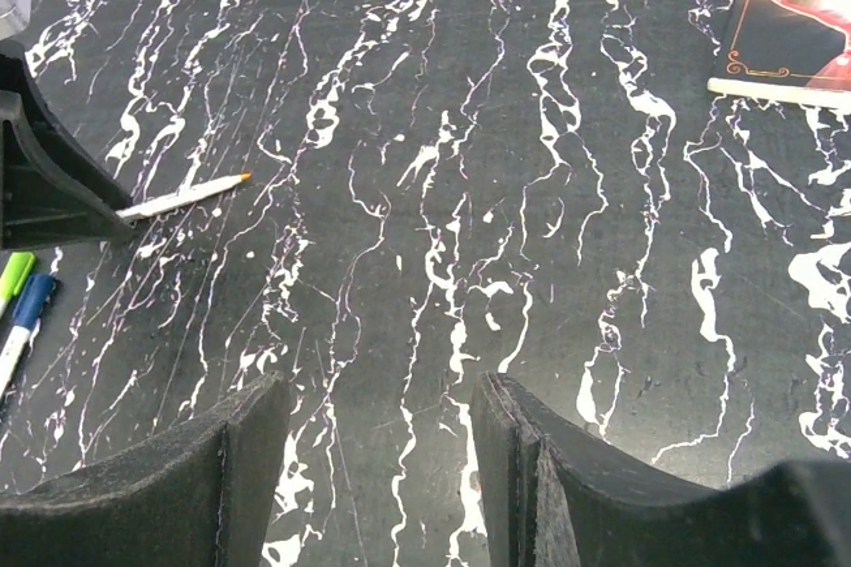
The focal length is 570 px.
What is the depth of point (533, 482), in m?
0.091
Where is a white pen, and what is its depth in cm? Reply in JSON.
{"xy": [205, 189], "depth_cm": 39.8}
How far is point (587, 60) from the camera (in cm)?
36.7
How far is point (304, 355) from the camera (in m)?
0.330
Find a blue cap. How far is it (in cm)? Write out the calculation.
Position in the image: (39, 286)
Endpoints: (18, 327), (46, 273)
Size in pixels = √((46 − 18)² + (327 − 273)²) = 61 px
Real size ≈ 4.1 cm
Depth = focal length × real size ÷ size in pixels = 570 × 4.1 ÷ 61 = 38.3 cm
